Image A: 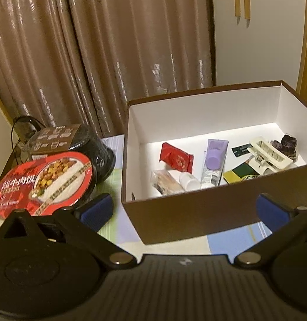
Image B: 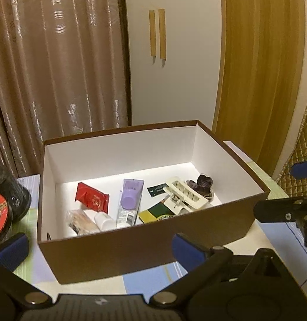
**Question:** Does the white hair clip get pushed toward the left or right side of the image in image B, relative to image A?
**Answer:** Left.

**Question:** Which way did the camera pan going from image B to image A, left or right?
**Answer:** Left.

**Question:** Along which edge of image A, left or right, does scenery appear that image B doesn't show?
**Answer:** Left.

